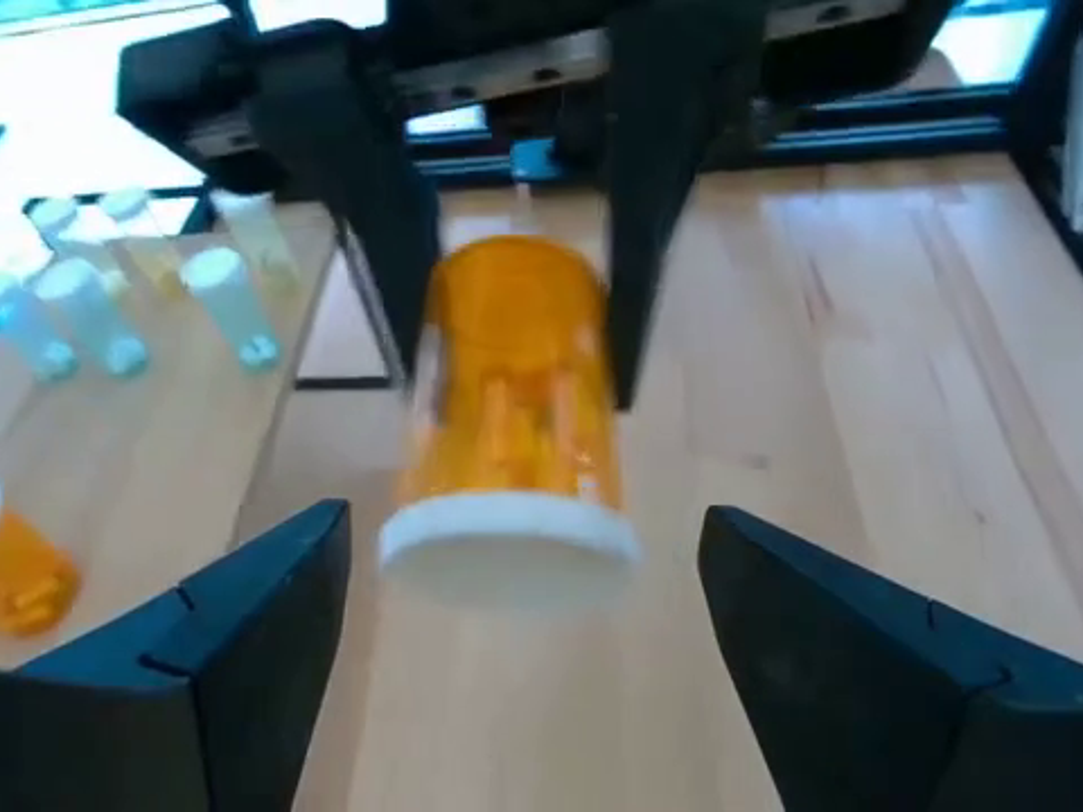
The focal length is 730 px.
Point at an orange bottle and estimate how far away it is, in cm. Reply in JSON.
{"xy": [508, 533], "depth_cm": 11.7}
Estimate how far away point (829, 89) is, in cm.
17.8
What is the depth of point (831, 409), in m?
0.480
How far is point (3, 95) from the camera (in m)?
3.006
